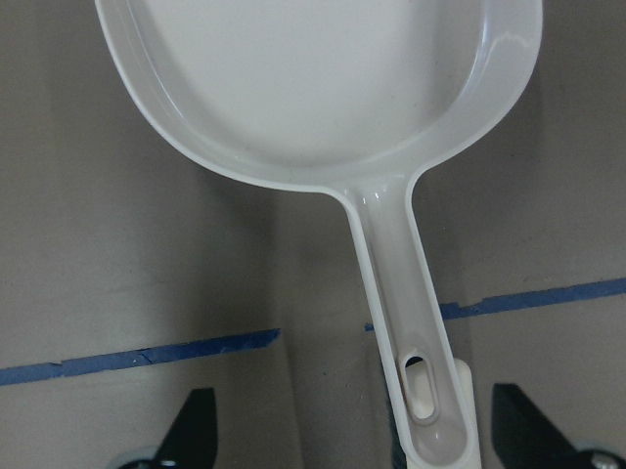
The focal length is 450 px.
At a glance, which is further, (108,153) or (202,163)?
(108,153)

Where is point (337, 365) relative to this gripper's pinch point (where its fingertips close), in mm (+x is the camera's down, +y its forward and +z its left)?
(23, 121, -1)

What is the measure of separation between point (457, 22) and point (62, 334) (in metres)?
0.301

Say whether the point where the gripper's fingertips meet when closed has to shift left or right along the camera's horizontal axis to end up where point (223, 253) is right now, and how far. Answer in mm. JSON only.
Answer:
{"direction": "left", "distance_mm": 68}

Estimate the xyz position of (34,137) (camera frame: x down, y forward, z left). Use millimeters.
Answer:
(-58, 263, 163)

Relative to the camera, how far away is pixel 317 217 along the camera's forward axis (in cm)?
27.5

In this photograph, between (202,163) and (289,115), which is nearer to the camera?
(202,163)

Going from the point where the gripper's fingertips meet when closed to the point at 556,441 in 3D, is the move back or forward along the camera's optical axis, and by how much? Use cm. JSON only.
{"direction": "back", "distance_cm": 4.9}

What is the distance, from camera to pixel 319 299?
0.913 ft

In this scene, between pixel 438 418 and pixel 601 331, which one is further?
pixel 601 331

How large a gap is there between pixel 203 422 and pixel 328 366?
157 millimetres

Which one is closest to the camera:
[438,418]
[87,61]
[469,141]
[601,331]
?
[438,418]

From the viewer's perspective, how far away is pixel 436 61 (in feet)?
0.898

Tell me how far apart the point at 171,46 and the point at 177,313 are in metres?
0.157

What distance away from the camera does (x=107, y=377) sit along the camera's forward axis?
0.272m

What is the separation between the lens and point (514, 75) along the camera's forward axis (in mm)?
236

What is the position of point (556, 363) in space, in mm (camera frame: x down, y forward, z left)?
(82, 290, -154)

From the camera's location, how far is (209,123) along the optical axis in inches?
10.39

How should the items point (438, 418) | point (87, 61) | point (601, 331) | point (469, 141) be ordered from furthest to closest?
point (601, 331)
point (87, 61)
point (469, 141)
point (438, 418)

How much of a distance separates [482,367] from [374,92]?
18.4 centimetres

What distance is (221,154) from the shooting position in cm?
25.6

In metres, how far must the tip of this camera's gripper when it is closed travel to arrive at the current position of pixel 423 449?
0.056

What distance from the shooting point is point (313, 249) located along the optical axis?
276 millimetres

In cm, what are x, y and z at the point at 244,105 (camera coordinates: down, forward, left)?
(-7.7, 26.7, 4.2)

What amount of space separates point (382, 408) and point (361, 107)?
7.33 inches

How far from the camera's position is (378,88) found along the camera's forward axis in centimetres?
27.2

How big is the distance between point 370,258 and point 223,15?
170 millimetres
